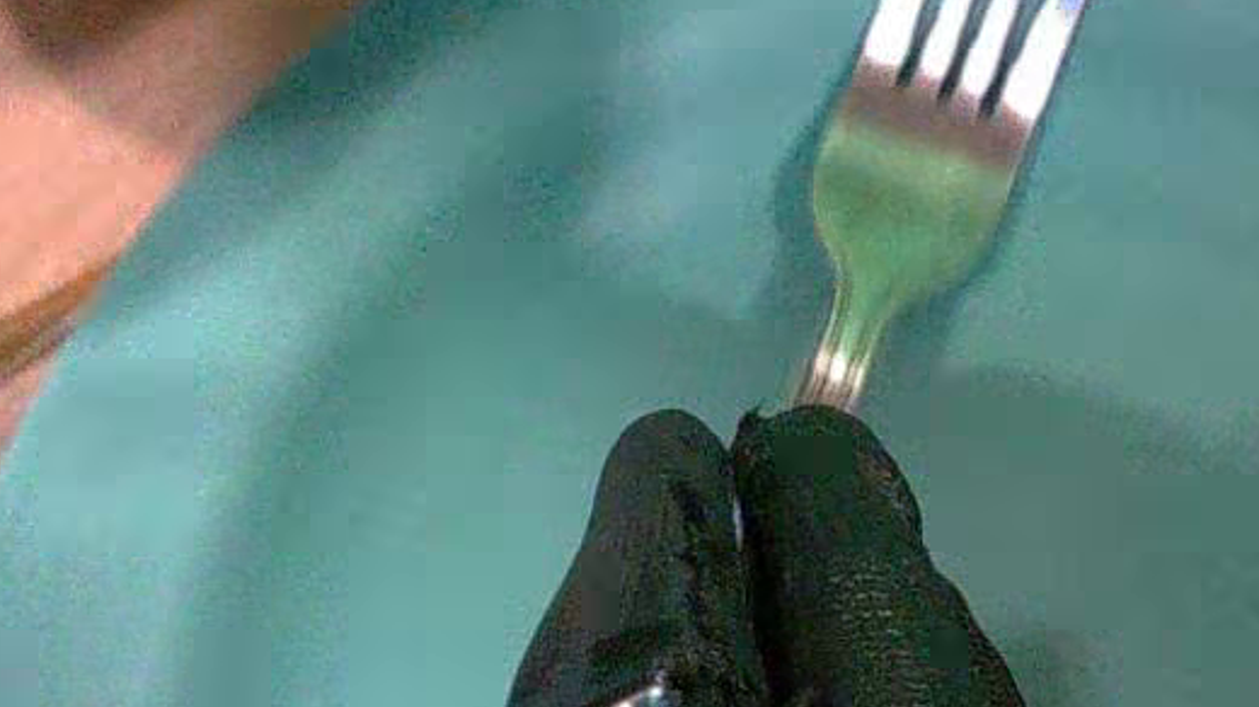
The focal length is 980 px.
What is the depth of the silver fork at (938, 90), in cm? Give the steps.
Real span ≈ 2.2 cm
Opposite edges: (859, 58), (1031, 129)
Span in the image = sqrt((1031 - 859)^2 + (129 - 58)^2) = 186 px
Depth = focal length * real span / span in the image = 980 * 2.2 / 186 = 11.6 cm
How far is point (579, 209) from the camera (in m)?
0.12
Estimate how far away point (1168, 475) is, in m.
0.11
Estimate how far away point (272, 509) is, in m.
0.12
